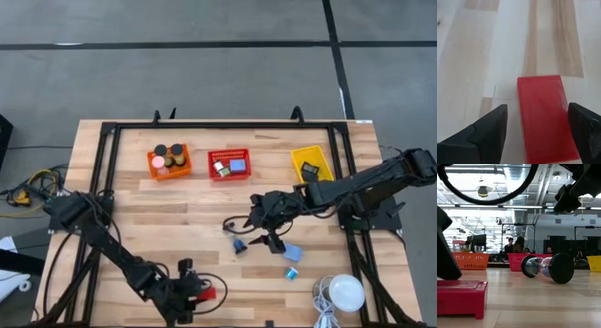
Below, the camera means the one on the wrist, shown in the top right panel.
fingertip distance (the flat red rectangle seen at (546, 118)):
7 millimetres
